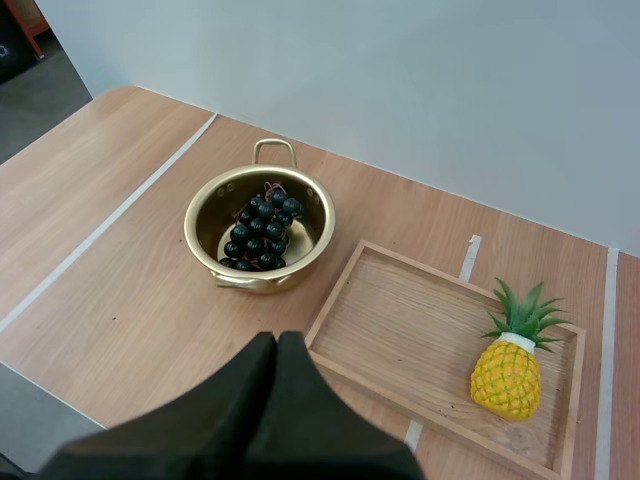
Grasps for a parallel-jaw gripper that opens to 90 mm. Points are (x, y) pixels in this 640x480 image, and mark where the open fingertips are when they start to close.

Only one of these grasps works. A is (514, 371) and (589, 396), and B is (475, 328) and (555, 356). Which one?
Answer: B

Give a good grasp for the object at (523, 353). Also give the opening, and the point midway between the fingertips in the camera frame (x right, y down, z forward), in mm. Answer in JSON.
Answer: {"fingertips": [[472, 338], [542, 365]], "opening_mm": 66, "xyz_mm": [177, 105, 373]}

